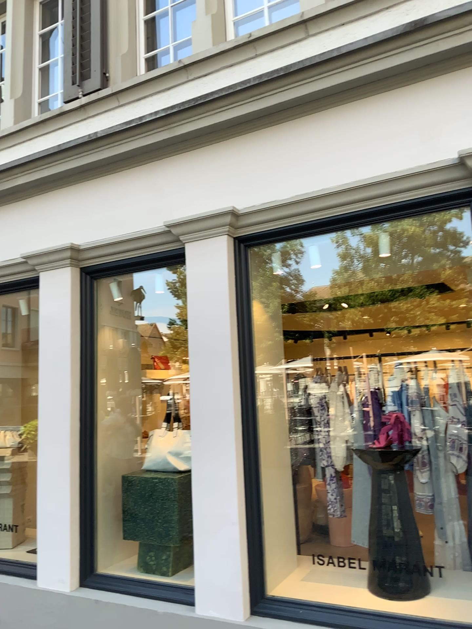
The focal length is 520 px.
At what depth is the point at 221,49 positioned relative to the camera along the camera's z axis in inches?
134

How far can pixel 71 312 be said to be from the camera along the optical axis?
370cm

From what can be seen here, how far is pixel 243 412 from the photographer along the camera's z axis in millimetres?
3094

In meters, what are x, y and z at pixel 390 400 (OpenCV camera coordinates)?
(1.10, 0.63, 3.74)

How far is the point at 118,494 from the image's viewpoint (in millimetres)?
3881

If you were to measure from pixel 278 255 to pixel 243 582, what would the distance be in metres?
2.18

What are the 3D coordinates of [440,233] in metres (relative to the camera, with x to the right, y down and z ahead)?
(1.37, -0.53, 3.53)

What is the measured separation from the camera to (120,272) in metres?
3.84

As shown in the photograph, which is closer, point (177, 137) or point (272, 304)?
point (177, 137)

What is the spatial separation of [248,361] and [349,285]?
45.1 inches

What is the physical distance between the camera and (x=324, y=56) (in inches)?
110

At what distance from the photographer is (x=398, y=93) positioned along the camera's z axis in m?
2.77

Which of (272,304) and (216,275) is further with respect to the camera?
(272,304)

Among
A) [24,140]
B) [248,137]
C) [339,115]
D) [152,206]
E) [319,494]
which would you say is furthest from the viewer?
[24,140]

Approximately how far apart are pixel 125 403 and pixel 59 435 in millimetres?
564

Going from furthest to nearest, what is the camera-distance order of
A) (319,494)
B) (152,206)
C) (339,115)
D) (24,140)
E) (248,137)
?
(24,140), (319,494), (152,206), (248,137), (339,115)

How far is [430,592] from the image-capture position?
2.89 metres

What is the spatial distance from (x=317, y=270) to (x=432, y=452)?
1.51 m

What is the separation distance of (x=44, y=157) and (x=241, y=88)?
159 cm

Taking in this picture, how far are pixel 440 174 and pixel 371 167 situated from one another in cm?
35

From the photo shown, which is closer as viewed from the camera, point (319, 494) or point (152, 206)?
point (152, 206)

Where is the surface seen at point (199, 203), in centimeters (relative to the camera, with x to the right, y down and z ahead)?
(-24, -69, 330)

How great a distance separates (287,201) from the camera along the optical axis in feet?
9.86
